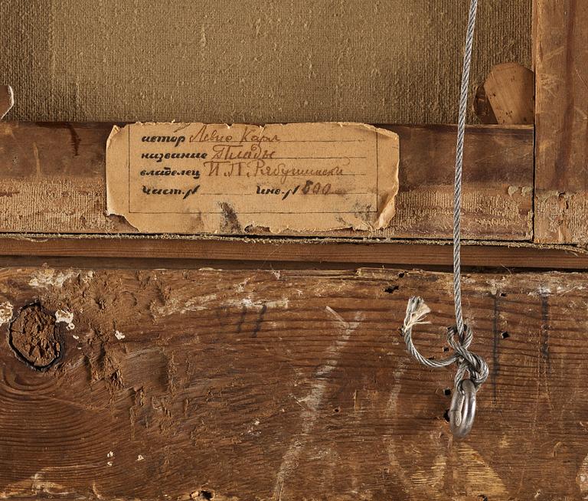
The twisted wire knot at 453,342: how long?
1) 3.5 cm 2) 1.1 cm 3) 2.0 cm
1
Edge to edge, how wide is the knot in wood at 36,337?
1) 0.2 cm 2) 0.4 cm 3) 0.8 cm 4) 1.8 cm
4
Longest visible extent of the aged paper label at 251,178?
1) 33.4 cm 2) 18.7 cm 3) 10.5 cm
3
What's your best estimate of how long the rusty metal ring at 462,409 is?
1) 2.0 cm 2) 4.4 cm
1
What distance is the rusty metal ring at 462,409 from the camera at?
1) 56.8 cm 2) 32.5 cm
2
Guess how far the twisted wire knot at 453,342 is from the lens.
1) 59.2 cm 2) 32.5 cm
2
